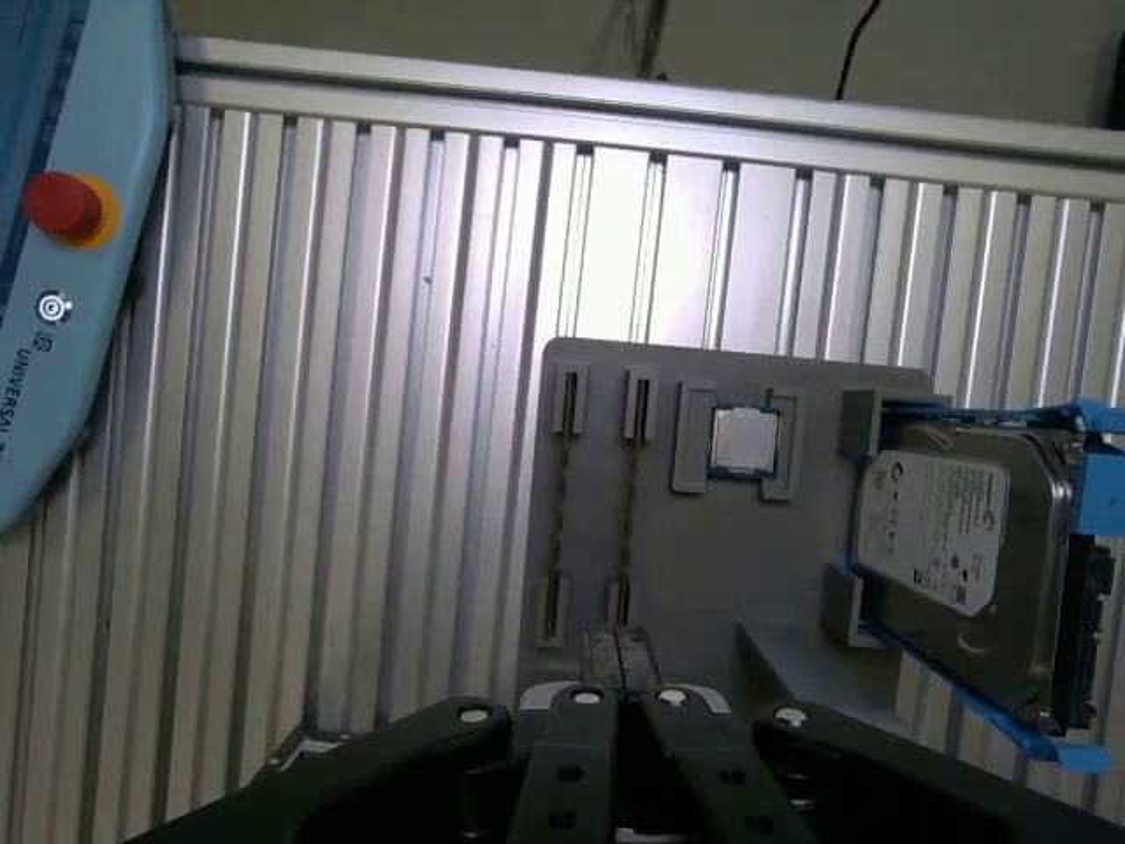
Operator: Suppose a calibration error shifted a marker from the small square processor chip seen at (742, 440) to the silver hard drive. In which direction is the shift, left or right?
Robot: Right
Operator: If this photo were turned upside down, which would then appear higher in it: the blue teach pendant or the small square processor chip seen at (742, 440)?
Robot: The small square processor chip
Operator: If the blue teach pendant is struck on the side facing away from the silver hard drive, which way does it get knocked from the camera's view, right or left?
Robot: Right
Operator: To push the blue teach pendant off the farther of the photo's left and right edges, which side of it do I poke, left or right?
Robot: Left
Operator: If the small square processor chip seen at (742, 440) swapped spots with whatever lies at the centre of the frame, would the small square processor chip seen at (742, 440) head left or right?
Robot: Left
